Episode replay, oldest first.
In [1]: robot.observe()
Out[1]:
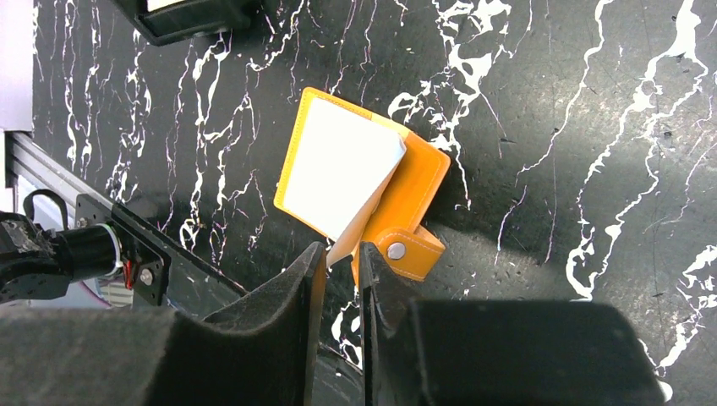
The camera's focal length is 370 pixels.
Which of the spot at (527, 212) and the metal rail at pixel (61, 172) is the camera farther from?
metal rail at pixel (61, 172)

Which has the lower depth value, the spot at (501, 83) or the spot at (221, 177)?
spot at (501, 83)

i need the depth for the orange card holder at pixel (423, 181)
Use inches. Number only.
7.8

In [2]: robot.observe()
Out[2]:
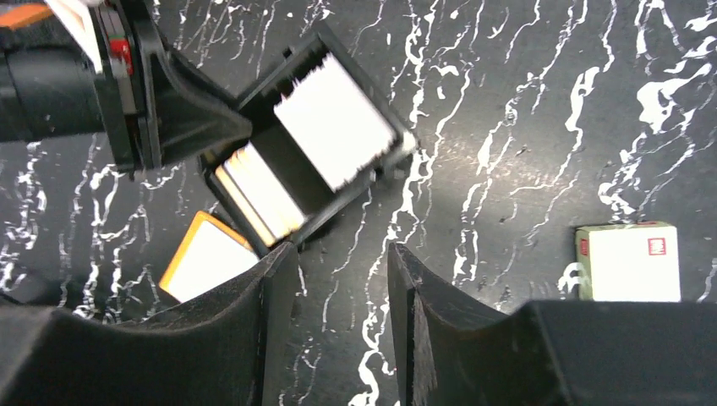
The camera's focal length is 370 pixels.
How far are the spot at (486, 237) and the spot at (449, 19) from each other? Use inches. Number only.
7.5

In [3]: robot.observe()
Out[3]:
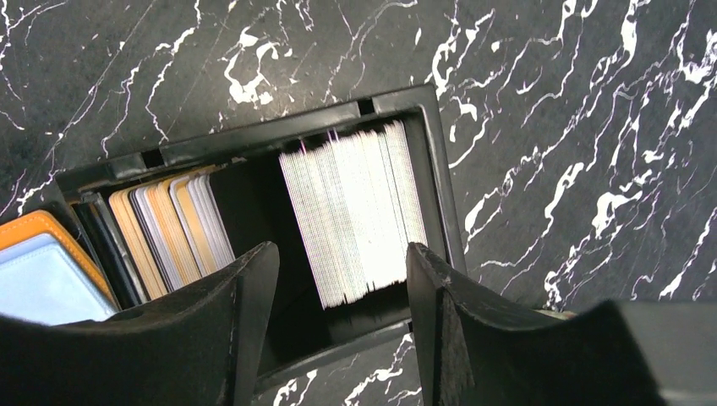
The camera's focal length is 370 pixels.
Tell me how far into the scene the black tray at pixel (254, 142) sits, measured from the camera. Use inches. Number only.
5.9

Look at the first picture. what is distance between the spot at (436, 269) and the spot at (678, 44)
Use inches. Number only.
7.0

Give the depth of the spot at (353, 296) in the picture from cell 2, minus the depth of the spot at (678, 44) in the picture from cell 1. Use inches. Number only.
6.7

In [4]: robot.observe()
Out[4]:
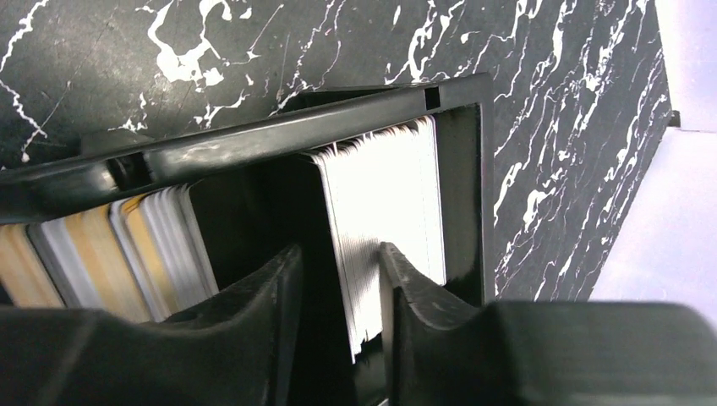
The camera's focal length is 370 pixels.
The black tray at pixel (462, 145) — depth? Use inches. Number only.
5.9

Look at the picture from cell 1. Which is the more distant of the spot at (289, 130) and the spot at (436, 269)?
spot at (289, 130)

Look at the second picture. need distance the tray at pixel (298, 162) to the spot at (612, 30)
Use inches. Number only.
10.7

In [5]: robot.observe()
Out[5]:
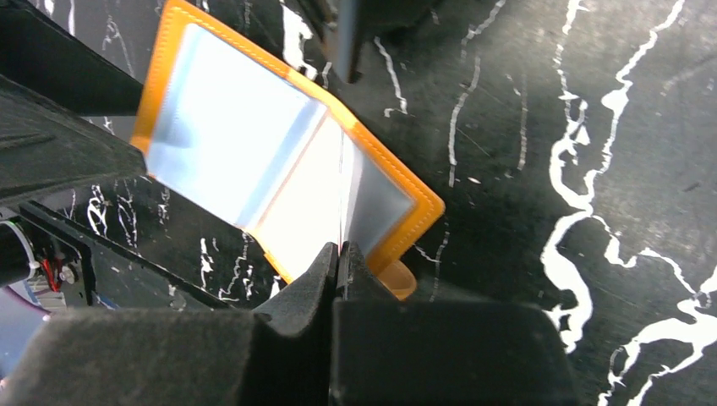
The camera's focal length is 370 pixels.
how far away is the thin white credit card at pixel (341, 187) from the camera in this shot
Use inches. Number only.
7.0

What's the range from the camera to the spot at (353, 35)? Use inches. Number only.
4.4

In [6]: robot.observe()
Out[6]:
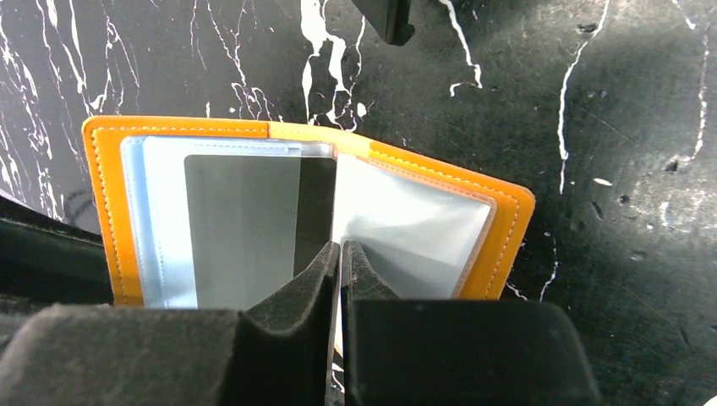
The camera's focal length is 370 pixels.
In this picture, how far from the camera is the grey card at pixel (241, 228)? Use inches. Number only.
5.4

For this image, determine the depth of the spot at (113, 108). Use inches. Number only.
9.2

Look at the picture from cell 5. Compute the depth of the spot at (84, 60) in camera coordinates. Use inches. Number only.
8.0

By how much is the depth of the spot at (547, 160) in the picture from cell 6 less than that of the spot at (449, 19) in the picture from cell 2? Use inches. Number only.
8.3

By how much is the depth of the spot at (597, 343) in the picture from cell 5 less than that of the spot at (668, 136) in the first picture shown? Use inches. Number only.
1.2

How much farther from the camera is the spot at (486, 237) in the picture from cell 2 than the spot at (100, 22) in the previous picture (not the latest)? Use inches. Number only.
2.8

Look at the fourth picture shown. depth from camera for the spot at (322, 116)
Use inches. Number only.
4.2

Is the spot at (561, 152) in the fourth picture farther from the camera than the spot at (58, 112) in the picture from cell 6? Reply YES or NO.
YES

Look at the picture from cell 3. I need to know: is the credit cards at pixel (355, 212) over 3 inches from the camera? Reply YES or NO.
YES

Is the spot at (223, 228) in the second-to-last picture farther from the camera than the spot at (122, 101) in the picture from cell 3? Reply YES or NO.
YES

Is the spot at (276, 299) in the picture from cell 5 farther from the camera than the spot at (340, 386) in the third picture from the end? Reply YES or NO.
NO

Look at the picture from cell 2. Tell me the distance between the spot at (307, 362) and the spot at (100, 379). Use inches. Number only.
13.9

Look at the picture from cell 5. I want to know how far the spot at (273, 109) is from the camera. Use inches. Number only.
7.2

